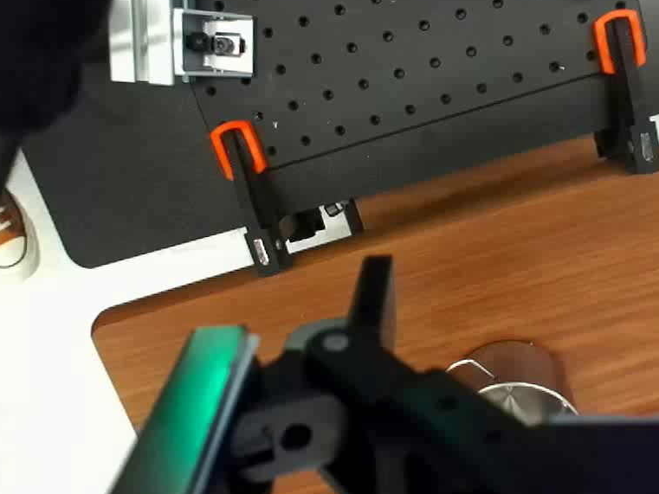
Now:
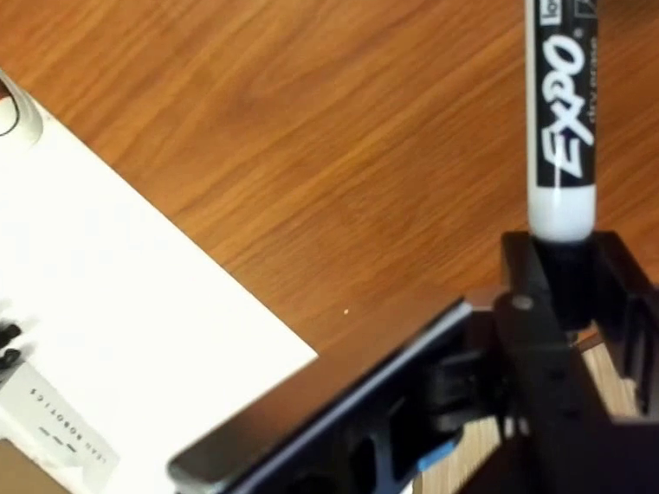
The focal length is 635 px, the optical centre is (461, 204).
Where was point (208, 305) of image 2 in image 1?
[89, 431]
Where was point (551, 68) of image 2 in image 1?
out of view
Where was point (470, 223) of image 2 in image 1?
out of view
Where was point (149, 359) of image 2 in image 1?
[6, 463]
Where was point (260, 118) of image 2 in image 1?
hidden
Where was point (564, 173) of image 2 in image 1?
out of view
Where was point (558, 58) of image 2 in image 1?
out of view
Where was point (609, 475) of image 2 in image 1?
on the gripper
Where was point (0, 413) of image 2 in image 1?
out of view
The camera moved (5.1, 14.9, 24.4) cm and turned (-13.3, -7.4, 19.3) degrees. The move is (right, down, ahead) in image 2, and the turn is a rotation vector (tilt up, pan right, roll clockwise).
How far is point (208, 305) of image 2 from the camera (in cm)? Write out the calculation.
In image 1: (89, 431)
Lens distortion: small
Corrected for the turn = (89, 431) rotated by (13.3, 7.4, -19.3) degrees = (271, 352)
Shift in x = 271 − 208 = 63 px
Pixels from centre = 271 − 461 = -190 px
Depth = (focal length × move right − pixels from centre × move ahead) ÷ shift = (635 × 5.1 − (-190) × 24.4) ÷ 63 = (3238.5 − (-4636)) ÷ 63 = 7874.5 ÷ 63 = 125.0 cm
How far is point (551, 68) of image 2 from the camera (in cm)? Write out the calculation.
In image 1: out of view, so can't triangulate
Estimated depth ≈ 14.8 cm
